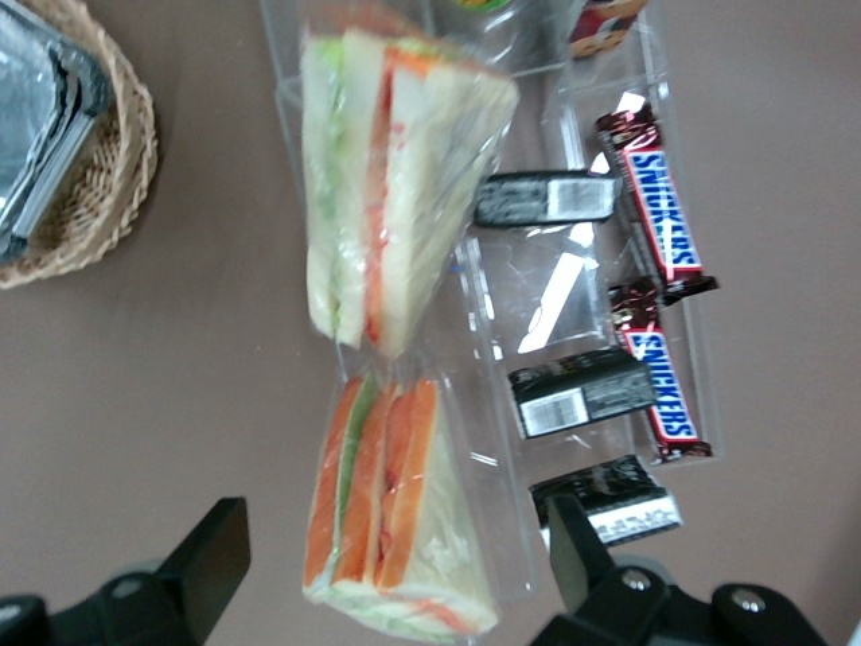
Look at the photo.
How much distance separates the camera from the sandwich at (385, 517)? 19.0 centimeters
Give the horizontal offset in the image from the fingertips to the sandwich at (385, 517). Left: 0.9 centimeters
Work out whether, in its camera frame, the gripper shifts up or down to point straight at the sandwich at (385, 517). Down
